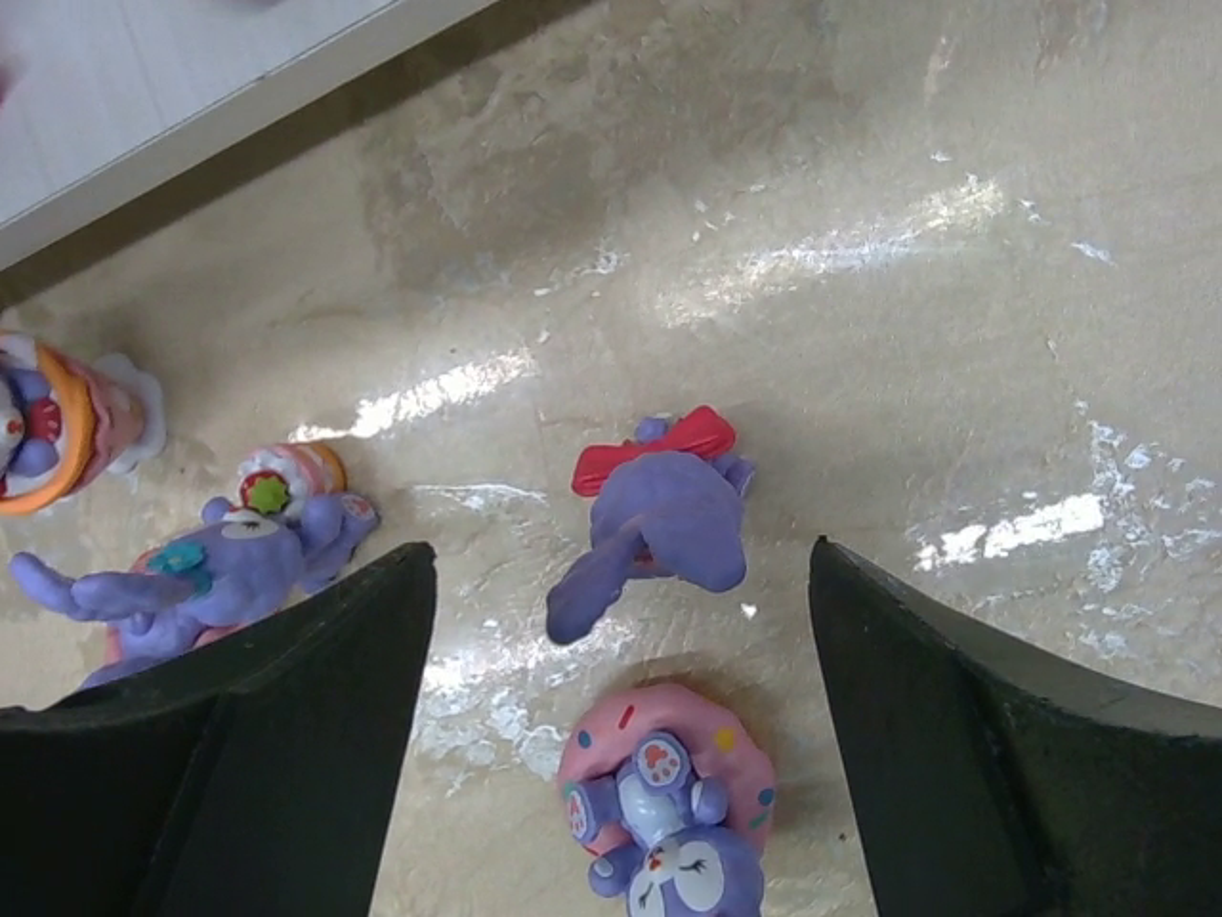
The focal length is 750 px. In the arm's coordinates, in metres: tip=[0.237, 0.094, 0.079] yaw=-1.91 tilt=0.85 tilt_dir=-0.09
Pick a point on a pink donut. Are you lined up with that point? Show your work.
Pink donut: pixel (604, 736)
Where the gripper would land if lowered vertically: (619, 560)
Gap right in the image ≈ -0.019 m
Gap up in the image ≈ -0.060 m
Image right, in the arm's axes = (cos(yaw), sin(yaw)) = (cos(-1.91), sin(-1.91)) = (-0.333, -0.943)
Image up, in the arm's axes = (-sin(yaw), cos(yaw)) = (0.943, -0.333)
Move = gap right * image right + gap up * image up = -0.019 * (-0.333, -0.943) + (-0.060) * (0.943, -0.333) = (-0.050, 0.038) m
Target = tip + move = (0.237, 0.094) + (-0.050, 0.038) = (0.187, 0.132) m
Length of the move = sqrt((-0.050)^2 + 0.038^2) = 0.063 m
Lined up (within 0.02 m)? 0.063 >= 0.02, so no
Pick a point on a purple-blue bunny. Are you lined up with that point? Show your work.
Purple-blue bunny: pixel (684, 868)
Where the gripper would land if lowered vertically: (619, 560)
Gap right in the image ≈ 0.007 m
Gap up in the image ≈ -0.081 m
Image right, in the arm's axes = (cos(yaw), sin(yaw)) = (cos(-1.91), sin(-1.91)) = (-0.333, -0.943)
Image up, in the arm's axes = (-sin(yaw), cos(yaw)) = (0.943, -0.333)
Move = gap right * image right + gap up * image up = 0.007 * (-0.333, -0.943) + (-0.081) * (0.943, -0.333) = (-0.079, 0.020) m
Target = tip + move = (0.237, 0.094) + (-0.079, 0.020) = (0.158, 0.114) m
Length of the move = sqrt((-0.079)^2 + 0.020^2) = 0.081 m
Lined up (within 0.02 m)? 0.081 >= 0.02, so no
